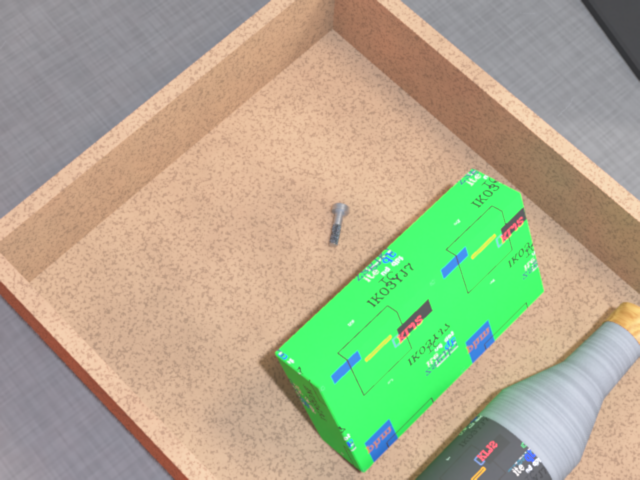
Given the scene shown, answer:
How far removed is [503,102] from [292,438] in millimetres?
241

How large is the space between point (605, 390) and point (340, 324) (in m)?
0.166

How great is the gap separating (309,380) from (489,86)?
224 millimetres

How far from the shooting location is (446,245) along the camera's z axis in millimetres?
642

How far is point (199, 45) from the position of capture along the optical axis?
801 mm

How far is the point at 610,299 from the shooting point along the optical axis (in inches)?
28.86

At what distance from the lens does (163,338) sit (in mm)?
714

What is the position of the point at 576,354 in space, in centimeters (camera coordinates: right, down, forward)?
(15.1, 6.7, 67.7)

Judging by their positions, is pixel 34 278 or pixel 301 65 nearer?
pixel 34 278

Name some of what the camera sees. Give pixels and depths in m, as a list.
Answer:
- box [415, 319]: 0.636 m

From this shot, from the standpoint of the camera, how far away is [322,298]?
72.8 centimetres

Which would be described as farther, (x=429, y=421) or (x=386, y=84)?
(x=386, y=84)

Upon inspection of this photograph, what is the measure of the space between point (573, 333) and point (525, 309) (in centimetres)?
3.8

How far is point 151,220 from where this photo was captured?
2.445 ft

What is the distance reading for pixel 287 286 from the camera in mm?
730

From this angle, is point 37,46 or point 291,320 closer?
point 291,320

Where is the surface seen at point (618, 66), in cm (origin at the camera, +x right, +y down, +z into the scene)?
(20.9, -12.1, 80.4)

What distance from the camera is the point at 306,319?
2.369ft
